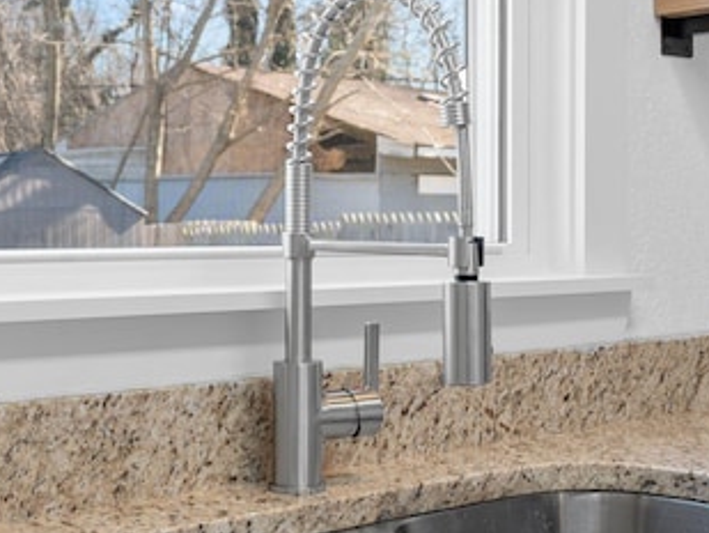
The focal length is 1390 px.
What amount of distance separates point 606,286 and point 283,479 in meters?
0.61

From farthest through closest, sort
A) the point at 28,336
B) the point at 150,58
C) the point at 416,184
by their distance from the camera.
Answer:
the point at 416,184 > the point at 150,58 > the point at 28,336

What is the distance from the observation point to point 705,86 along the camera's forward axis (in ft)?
6.58

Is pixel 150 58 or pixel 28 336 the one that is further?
pixel 150 58

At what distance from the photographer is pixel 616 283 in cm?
180

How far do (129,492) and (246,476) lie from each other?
140 mm

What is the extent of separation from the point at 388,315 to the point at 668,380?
0.52 m

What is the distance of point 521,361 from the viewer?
5.46 ft

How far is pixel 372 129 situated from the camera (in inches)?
66.8

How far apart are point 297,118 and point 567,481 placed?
505 millimetres

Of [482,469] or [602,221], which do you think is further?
[602,221]

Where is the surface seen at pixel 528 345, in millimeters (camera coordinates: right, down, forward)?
(213, 96, 1703)

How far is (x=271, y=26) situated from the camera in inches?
61.9

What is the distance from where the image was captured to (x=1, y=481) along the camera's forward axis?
120 centimetres

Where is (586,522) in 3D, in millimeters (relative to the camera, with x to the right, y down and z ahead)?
(252, 279, 1526)

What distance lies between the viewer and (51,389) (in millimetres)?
1263

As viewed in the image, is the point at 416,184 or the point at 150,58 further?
the point at 416,184

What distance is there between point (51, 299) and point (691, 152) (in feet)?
3.52

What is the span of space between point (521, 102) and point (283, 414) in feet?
2.07

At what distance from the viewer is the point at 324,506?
1315 millimetres

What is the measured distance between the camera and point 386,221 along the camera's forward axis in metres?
1.70

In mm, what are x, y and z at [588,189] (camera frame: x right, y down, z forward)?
(303, -100, 1804)

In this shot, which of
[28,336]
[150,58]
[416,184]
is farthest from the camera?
[416,184]
